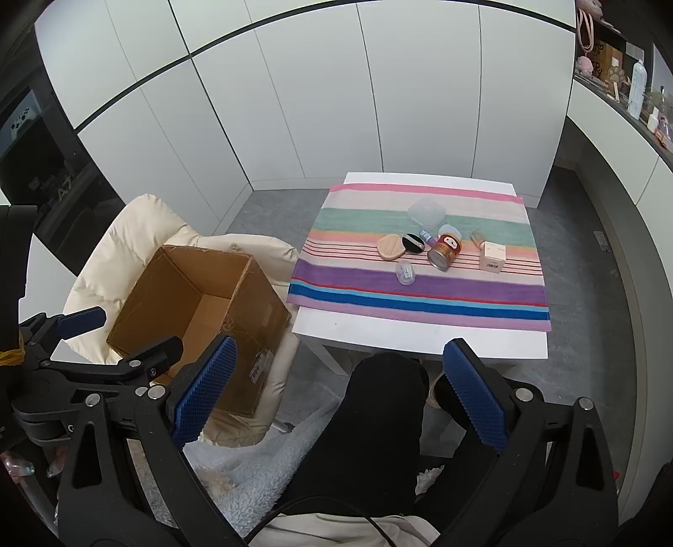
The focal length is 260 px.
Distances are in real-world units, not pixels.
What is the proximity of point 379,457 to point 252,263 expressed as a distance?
0.361 m

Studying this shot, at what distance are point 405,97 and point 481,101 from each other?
0.336 m

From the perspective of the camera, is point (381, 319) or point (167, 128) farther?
point (167, 128)

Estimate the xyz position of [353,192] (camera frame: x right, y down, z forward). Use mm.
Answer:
(50, -216, 745)

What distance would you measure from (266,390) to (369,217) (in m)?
0.494

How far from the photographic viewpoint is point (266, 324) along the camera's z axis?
19.54 inches

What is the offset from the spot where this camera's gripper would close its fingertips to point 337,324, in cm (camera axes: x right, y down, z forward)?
(0.0, 8.3, 38.9)

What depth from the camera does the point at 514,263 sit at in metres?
0.505

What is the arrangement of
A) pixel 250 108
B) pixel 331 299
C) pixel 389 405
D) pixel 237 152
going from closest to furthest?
pixel 389 405 → pixel 331 299 → pixel 250 108 → pixel 237 152

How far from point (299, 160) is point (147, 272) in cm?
109.6

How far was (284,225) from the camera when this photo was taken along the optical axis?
1.391 metres

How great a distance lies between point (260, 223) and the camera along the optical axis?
57.12 inches

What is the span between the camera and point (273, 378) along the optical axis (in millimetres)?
529

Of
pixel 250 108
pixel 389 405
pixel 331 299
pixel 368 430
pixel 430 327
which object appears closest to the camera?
pixel 368 430

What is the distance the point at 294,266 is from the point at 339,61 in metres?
0.900

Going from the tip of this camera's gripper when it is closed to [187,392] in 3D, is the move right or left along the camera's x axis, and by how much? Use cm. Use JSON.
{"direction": "left", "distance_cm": 5.4}

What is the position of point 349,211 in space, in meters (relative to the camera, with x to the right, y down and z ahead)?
(0.034, -0.150, 0.701)

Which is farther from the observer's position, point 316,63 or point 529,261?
point 316,63

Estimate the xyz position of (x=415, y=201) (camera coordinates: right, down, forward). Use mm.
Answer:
(215, -176, 677)

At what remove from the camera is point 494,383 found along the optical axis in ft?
0.247

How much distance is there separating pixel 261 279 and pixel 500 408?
44.9cm

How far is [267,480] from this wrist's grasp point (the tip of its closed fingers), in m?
0.266

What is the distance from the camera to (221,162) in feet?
4.391

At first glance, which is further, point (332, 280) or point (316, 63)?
point (316, 63)

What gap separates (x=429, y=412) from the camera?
768 millimetres

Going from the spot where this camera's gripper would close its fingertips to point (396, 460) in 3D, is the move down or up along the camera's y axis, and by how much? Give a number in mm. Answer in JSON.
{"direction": "down", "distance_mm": 212}

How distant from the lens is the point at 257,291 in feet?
1.491
